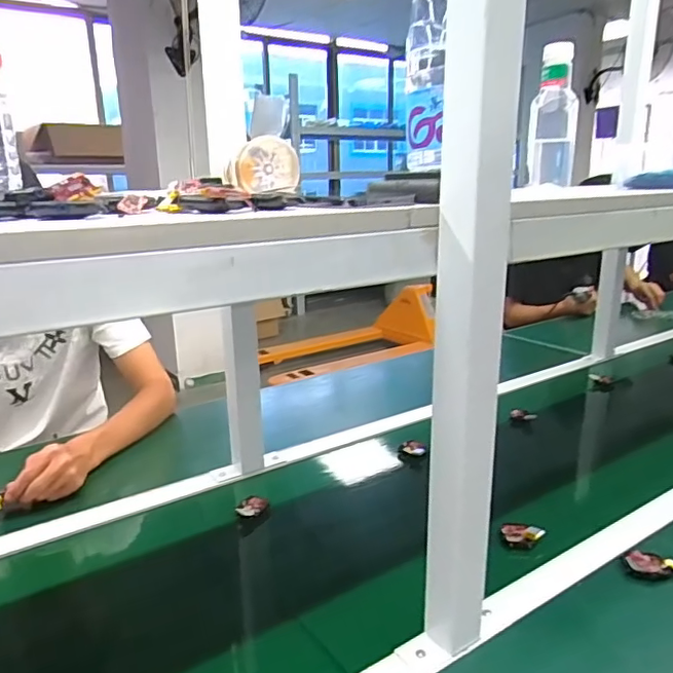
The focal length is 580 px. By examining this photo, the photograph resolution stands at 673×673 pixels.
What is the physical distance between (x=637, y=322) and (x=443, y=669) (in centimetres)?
149.7

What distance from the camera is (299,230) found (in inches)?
15.66

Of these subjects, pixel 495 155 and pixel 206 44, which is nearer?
pixel 495 155

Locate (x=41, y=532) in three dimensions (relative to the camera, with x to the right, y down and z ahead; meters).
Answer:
(-0.404, 0.269, 0.773)

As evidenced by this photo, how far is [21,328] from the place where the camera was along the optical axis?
0.31m

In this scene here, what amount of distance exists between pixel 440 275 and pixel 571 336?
1249mm

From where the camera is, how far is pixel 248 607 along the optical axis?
0.92 meters

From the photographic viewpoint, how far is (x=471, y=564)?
0.52 metres

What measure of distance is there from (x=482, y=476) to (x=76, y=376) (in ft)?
2.72

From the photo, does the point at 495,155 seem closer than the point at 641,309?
Yes

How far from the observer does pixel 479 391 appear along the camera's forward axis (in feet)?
1.56

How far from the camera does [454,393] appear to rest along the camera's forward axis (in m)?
0.48

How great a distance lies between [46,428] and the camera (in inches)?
40.82

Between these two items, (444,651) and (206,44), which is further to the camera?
(206,44)

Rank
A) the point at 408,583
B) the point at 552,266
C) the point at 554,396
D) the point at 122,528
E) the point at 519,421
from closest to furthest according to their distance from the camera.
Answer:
the point at 408,583, the point at 519,421, the point at 122,528, the point at 552,266, the point at 554,396

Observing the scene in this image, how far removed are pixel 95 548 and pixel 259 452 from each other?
1.841ft

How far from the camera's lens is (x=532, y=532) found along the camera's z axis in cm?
70.5

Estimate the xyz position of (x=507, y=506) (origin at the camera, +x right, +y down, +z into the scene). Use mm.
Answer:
(304, 303, 1028)

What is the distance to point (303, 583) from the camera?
91.1 cm

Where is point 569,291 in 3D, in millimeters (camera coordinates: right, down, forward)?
(673, -129, 1689)

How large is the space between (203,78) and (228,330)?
33.4cm

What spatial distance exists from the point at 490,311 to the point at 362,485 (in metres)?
0.50

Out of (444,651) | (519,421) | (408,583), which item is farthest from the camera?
(519,421)
